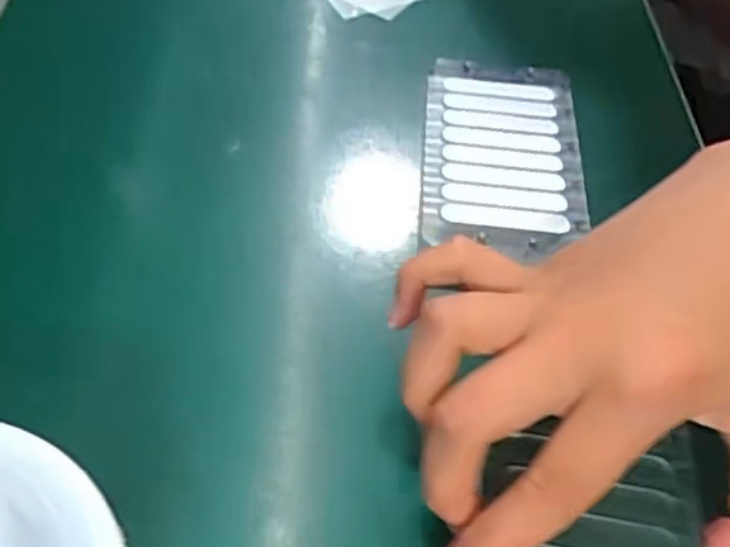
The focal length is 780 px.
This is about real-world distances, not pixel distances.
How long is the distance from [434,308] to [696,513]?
0.353 ft

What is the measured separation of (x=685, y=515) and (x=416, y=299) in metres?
0.107

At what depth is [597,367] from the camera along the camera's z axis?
0.717 feet

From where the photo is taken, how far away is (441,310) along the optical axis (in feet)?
0.754

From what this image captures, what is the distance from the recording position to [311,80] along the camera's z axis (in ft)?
1.289

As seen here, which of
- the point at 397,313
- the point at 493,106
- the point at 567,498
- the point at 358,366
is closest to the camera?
the point at 567,498

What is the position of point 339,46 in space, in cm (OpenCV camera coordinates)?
(-1.3, -11.5, 39.7)

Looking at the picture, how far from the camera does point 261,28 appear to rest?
0.413m

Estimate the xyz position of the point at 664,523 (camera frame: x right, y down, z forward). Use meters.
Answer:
(0.092, 0.077, 0.245)

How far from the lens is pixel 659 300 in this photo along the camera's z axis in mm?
225

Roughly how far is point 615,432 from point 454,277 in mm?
71

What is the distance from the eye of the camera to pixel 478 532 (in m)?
0.221

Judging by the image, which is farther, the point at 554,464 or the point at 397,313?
the point at 397,313

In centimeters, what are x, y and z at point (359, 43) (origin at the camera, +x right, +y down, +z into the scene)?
(-0.3, -11.8, 40.1)

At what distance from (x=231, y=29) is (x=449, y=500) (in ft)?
0.963

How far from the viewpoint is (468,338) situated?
23.1cm

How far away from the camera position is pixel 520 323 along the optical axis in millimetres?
235

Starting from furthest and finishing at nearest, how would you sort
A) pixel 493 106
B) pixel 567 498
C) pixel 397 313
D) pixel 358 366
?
pixel 358 366
pixel 493 106
pixel 397 313
pixel 567 498

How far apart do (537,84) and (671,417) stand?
204mm

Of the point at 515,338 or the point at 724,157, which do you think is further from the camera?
the point at 724,157

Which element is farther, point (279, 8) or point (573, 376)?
point (279, 8)

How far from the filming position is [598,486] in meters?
0.218

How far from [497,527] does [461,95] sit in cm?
21.0
